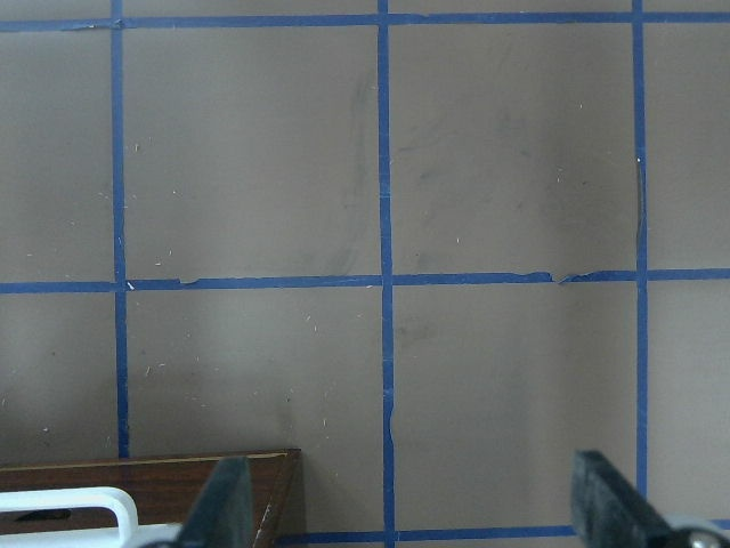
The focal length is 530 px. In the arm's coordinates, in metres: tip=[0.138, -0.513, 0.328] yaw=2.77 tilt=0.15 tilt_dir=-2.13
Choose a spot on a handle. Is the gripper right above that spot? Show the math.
Handle: pixel (112, 499)
Spot straight below the gripper: (374, 354)
Gap right in the picture ≈ -0.183 m
Gap up in the picture ≈ -0.080 m
Picture right, in the arm's axes = (cos(yaw), sin(yaw)) = (cos(2.77), sin(2.77)) = (-0.932, 0.363)
Picture up, in the arm's axes = (-sin(yaw), cos(yaw)) = (-0.363, -0.932)
Move = gap right × picture right + gap up × picture up = -0.183 × (-0.932, 0.363) + (-0.080) × (-0.363, -0.932) = (0.200, 0.008) m
Goal = tip + move = (0.138, -0.513) + (0.200, 0.008) = (0.338, -0.505) m
Length of the move = √(0.200² + 0.008²) = 0.200 m
Lined up (within 0.02 m)? 0.200 ≥ 0.02, so no
